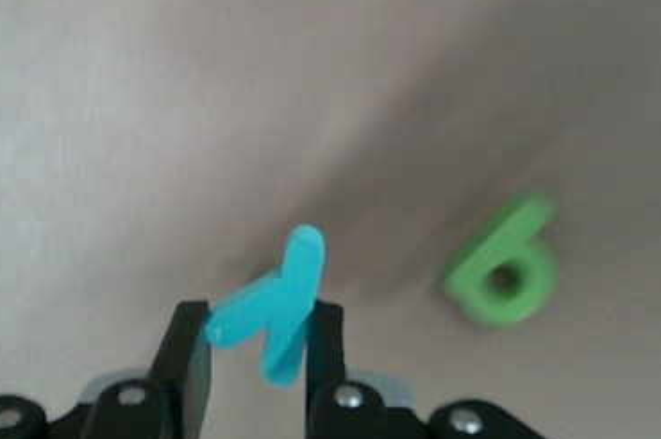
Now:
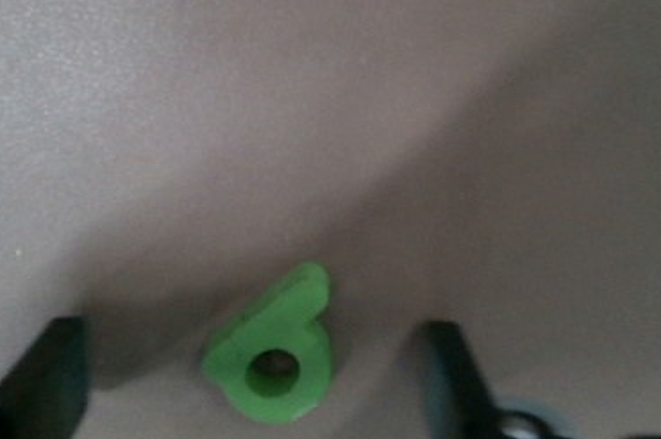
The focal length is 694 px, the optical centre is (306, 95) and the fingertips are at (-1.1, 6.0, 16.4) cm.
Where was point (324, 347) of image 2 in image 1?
[548, 255]
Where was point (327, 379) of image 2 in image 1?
[554, 279]
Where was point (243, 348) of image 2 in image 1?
[477, 267]
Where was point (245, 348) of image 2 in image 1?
[479, 267]
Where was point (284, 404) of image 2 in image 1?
[518, 305]
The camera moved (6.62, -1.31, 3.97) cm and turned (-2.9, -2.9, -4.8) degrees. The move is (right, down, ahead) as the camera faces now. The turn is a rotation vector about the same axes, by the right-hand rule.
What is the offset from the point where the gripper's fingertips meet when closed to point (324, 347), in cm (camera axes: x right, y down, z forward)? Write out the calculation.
In image 1: (548, 255)
Lens distortion: small
Without the rotation = (548, 255) rotated by (2.9, 2.9, 4.8) degrees = (572, 242)
Parallax in x = 572 - 324 = 248 px
Pixels from centre = 572 - 306 = 266 px
Depth = (focal length * move right - pixels from centre * move ahead) / parallax = (694 * 6.62 - 266 * 3.97) / 248 = (4594.28 - 1056.02) / 248 = 3538.26 / 248 = 14.3 cm
Right of the camera = (x - centre x) * depth / focal length = (324 - 306) * 14.3 / 694 = 0.4 cm
Down from the camera = (y - centre y) * depth / focal length = (347 - 95) * 14.3 / 694 = 5.2 cm
Offset = (right, down, depth) - fingertips = (0.4, 5.2, 14.3) - (-1.1, 6.0, 16.4) = (1.5, -0.8, -2.1) cm
Between the fingers? maybe
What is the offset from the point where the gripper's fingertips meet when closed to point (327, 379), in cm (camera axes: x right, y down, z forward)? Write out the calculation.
In image 1: (554, 279)
Lens distortion: small
Without the rotation = (554, 279) rotated by (2.9, 2.9, 4.8) degrees = (576, 267)
Parallax in x = 576 - 327 = 249 px
Pixels from centre = 576 - 306 = 270 px
Depth = (focal length * move right - pixels from centre * move ahead) / parallax = (694 * 6.62 - 270 * 3.97) / 249 = (4594.28 - 1071.9) / 249 = 3522.38 / 249 = 14.1 cm
Right of the camera = (x - centre x) * depth / focal length = (327 - 306) * 14.1 / 694 = 0.4 cm
Down from the camera = (y - centre y) * depth / focal length = (379 - 95) * 14.1 / 694 = 5.8 cm
Offset = (right, down, depth) - fingertips = (0.4, 5.8, 14.1) - (-1.1, 6.0, 16.4) = (1.5, -0.2, -2.3) cm
Between the fingers? yes
